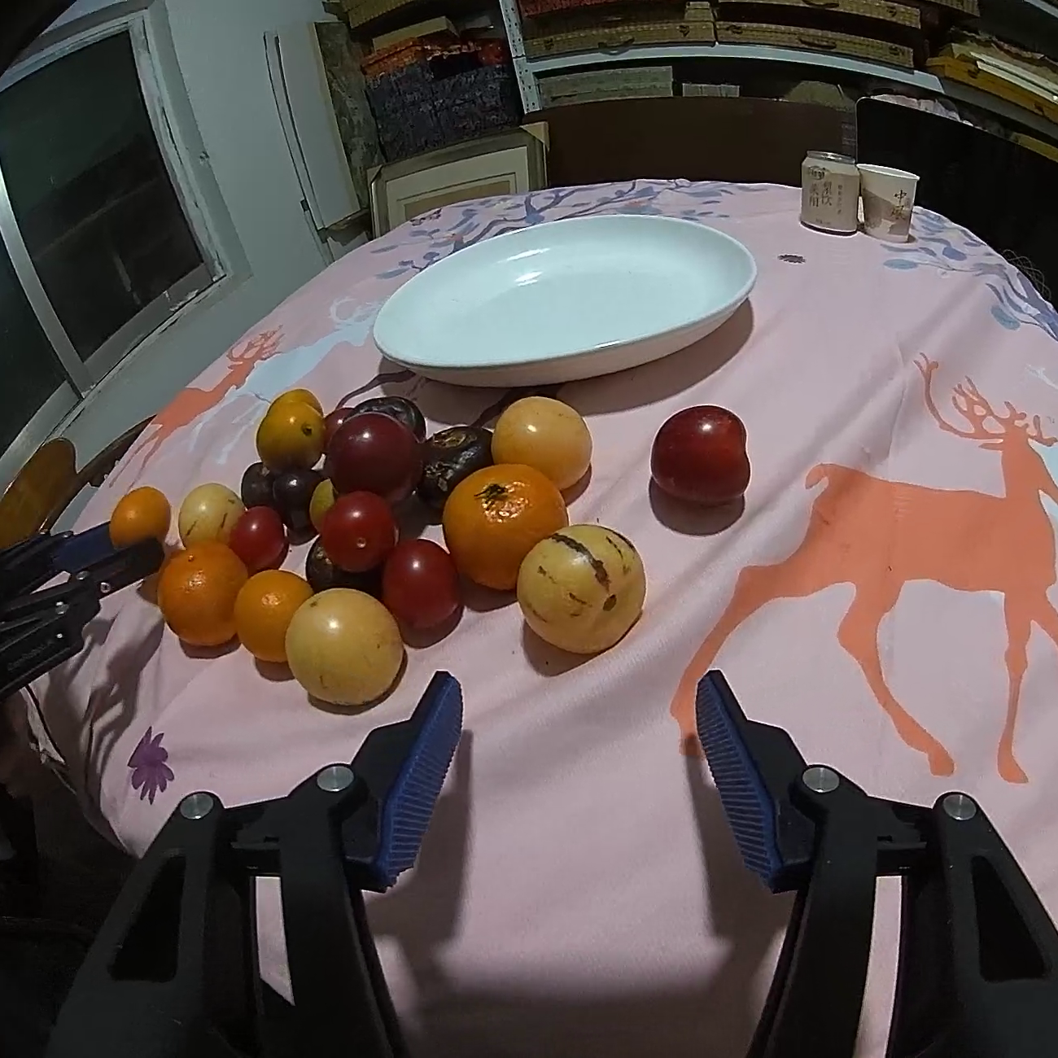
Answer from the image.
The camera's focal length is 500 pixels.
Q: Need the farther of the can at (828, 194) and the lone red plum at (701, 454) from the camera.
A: Looking at the can at (828, 194) and the lone red plum at (701, 454), the one further back is the can.
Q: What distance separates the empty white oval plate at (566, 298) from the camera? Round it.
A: From the viewpoint of this photo, the empty white oval plate at (566, 298) is 33 centimeters away.
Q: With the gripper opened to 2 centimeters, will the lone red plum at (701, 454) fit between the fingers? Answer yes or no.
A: no
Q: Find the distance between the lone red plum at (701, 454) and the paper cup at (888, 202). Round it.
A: As the crow flies, the lone red plum at (701, 454) to the paper cup at (888, 202) is 48 centimeters.
